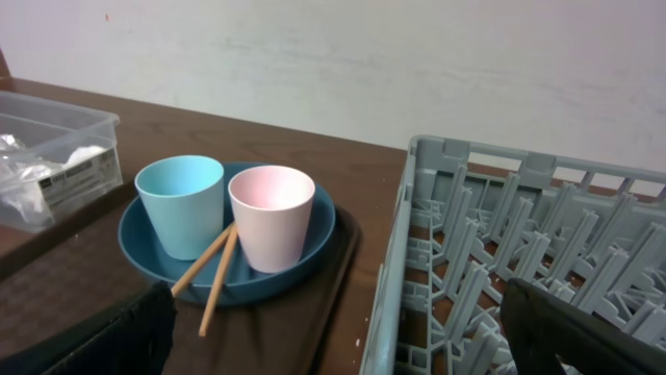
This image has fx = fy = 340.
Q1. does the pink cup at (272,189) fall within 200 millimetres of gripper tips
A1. no

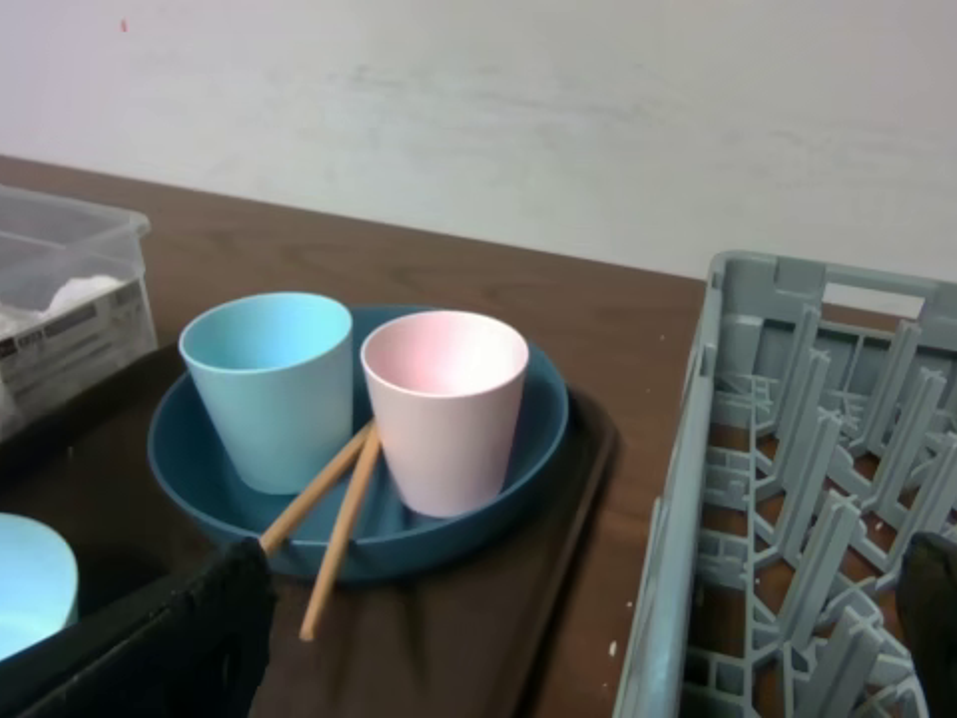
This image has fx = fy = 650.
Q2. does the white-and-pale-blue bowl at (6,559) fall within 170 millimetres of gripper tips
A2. no

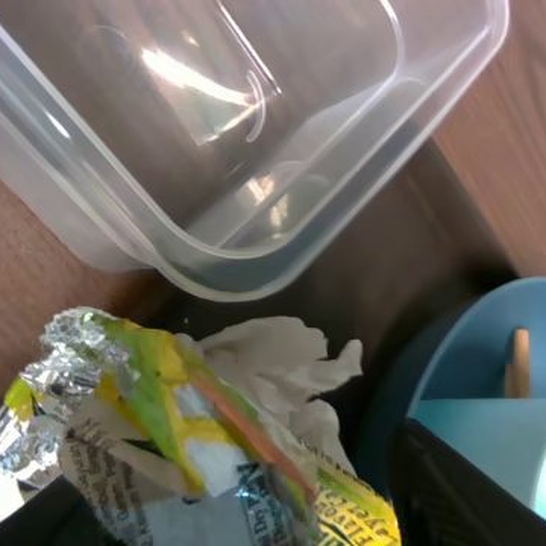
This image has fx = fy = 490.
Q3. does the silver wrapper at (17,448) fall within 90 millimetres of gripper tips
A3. yes

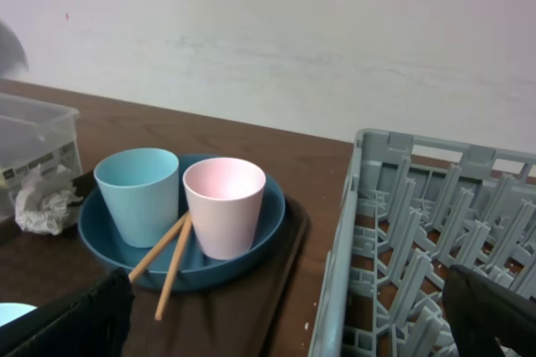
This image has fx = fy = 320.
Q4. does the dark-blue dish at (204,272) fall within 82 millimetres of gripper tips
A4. no

